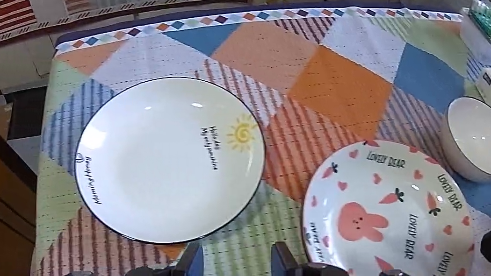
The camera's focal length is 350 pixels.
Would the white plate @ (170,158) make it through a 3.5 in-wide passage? No.
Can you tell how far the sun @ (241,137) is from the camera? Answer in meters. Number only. 0.388
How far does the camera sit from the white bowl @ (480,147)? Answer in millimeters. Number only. 388
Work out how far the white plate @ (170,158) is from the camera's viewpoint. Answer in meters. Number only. 0.385
